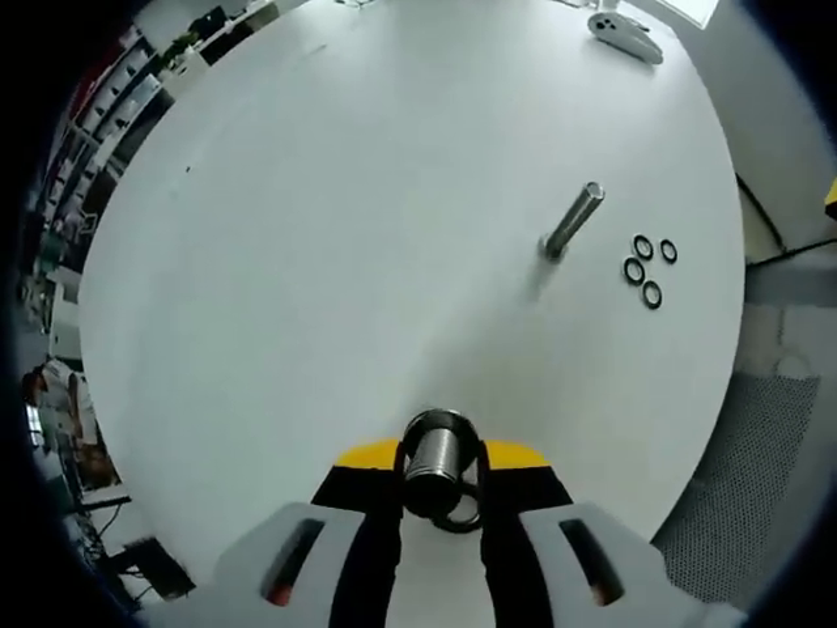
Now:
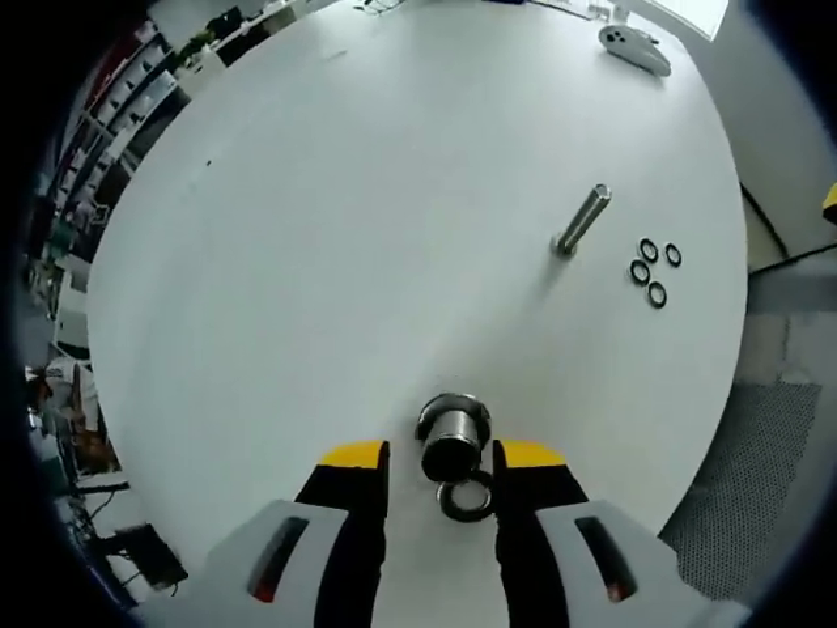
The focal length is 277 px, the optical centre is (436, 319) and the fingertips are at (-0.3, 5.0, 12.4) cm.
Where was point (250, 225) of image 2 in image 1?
[235, 229]
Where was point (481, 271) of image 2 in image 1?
[466, 275]
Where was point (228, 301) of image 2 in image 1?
[216, 308]
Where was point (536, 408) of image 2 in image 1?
[526, 411]
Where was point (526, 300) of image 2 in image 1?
[515, 302]
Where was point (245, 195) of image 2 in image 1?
[229, 197]
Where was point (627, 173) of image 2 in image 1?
[615, 163]
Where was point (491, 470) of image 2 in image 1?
[475, 477]
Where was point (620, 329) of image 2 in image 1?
[613, 331]
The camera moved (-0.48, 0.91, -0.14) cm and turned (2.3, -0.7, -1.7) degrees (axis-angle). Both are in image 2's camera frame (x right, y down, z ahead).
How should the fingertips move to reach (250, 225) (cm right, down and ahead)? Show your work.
Same point in image 1: (235, 229)
Lens distortion: too large to triangulate
Depth ~ 18.7 cm
Right of the camera ~ -15.9 cm
Down from the camera ~ -8.0 cm
Offset = (right, down, depth) - fingertips = (-15.9, -8.0, 18.7) - (-0.3, 5.0, 12.4) = (-15.6, -13.0, 6.3) cm
Between the fingers? no
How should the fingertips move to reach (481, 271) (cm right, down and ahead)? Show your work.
Same point in image 1: (466, 275)
Lens distortion: small
Without the rotation = (466, 275) rotated by (-2.3, 0.7, 1.7) degrees = (470, 287)
Parallax in y = 287 - 271 = 16 px
Pixels from centre = 287 - 319 = -32 px
Depth = (focal length * move down - pixels from centre * move ahead) / parallax = (277 * 0.91 - (-32) * (-0.14)) / 16 = (252.07 - 4.48) / 16 = 247.59 / 16 = 15.5 cm
Right of the camera = (x - centre x) * depth / focal length = (481 - 436) * 15.5 / 277 = 2.5 cm
Down from the camera = (y - centre y) * depth / focal length = (271 - 319) * 15.5 / 277 = -2.7 cm
Offset = (right, down, depth) - fingertips = (2.5, -2.7, 15.5) - (-0.3, 5.0, 12.4) = (2.8, -7.7, 3.1) cm
Between the fingers? no
